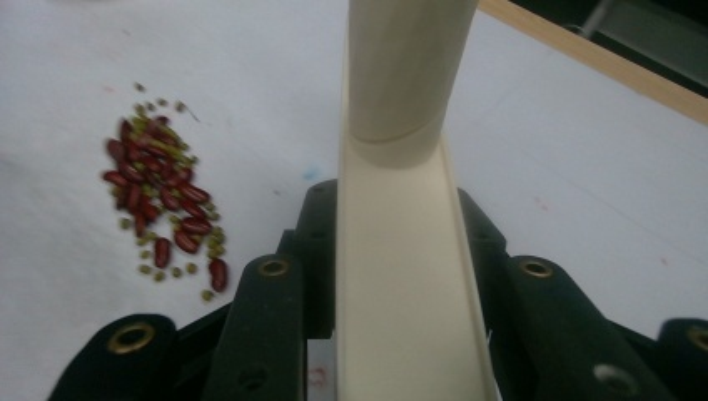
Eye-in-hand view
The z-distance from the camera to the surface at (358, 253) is 7.9 centimetres.
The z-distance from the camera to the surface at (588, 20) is 135.8 centimetres.
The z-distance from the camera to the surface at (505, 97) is 27.8 centimetres.
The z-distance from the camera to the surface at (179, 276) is 16.2 centimetres.
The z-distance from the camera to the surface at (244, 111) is 22.9 centimetres.
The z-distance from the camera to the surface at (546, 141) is 25.6 centimetres.
